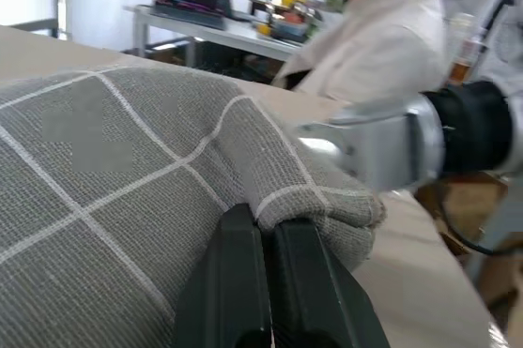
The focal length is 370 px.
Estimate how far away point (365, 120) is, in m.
0.21
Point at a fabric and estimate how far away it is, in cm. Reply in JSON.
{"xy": [384, 52], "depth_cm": 73.0}
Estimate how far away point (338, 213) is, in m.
0.09
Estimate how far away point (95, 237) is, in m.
0.09
